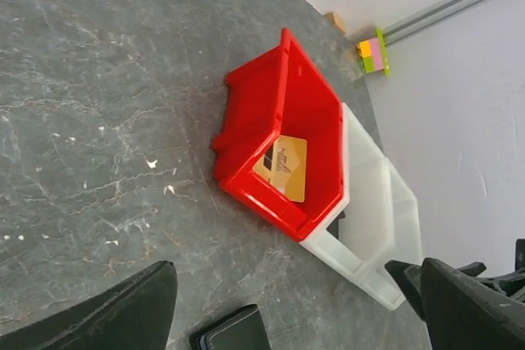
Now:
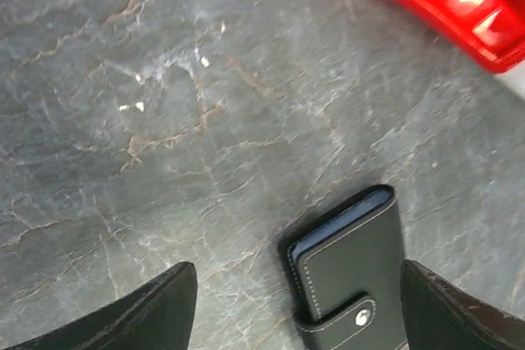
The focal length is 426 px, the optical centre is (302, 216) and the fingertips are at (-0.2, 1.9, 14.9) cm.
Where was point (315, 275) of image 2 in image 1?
out of view
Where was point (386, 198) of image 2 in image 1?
[253, 308]
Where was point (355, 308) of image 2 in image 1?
out of view
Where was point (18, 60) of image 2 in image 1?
[64, 213]
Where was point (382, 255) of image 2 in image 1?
[256, 345]
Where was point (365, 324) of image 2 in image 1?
out of view
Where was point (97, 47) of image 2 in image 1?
[99, 212]
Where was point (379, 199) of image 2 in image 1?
[248, 309]
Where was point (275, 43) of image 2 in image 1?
[180, 220]
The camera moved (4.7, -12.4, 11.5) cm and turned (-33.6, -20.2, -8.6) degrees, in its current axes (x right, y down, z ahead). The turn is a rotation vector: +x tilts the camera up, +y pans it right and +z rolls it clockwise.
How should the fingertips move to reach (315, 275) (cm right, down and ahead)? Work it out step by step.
Match in image 1: out of view, so can't triangulate
Depth ≈ 20.6 cm
Right of the camera = (x - centre x) · depth / focal length = (315 - 302) · 20.6 / 426 = 0.6 cm
Down from the camera = (y - centre y) · depth / focal length = (275 - 216) · 20.6 / 426 = 2.9 cm
Offset = (right, down, depth) - fingertips = (0.6, 2.9, 20.6) - (-0.2, 1.9, 14.9) = (0.8, 1.0, 5.7) cm
Between the fingers? no
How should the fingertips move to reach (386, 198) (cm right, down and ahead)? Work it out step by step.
Match in image 1: (253, 308)
Lens distortion: small
Without the rotation = (253, 308) rotated by (33.6, 20.2, 8.6) degrees = (417, 49)
Disparity in y = 49 - 198 = -149 px
Pixels from centre = 49 - 216 = -167 px
Depth = (focal length · move down - pixels from centre · move ahead) / disparity = (426 · (-12.4) - (-167) · 11.5) / (-149) = (-5282.4 - (-1920.5)) / (-149) = -3361.9 / (-149) = 22.6 cm
Right of the camera = (x - centre x) · depth / focal length = (386 - 302) · 22.6 / 426 = 4.5 cm
Down from the camera = (y - centre y) · depth / focal length = (198 - 216) · 22.6 / 426 = -1.0 cm
Offset = (right, down, depth) - fingertips = (4.5, -1.0, 22.6) - (-0.2, 1.9, 14.9) = (4.7, -2.9, 7.7) cm
Between the fingers? no
